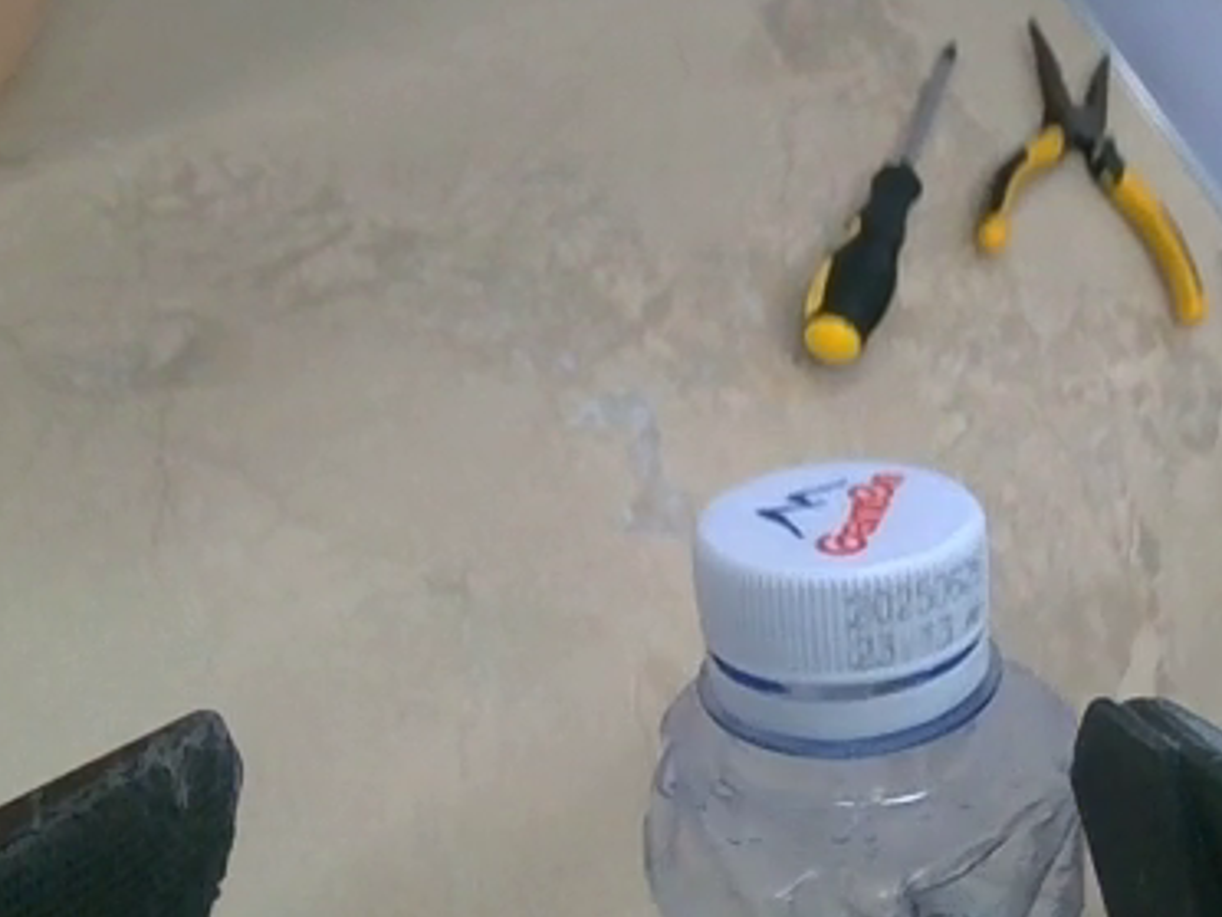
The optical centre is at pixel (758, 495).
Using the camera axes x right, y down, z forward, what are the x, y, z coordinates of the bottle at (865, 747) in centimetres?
(1.2, 2.8, 15.6)

